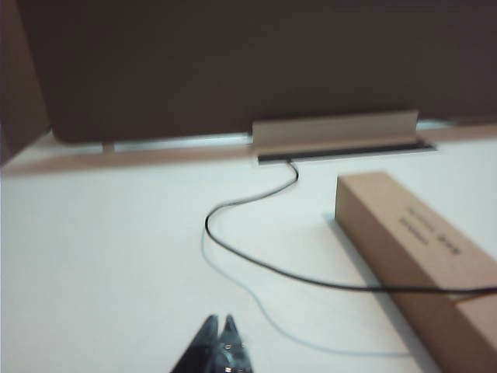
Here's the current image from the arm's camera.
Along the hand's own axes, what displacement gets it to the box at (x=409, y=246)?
right by 14.7 centimeters, down by 12.3 centimeters, forward by 19.2 centimeters

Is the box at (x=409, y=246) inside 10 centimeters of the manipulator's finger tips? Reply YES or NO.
NO

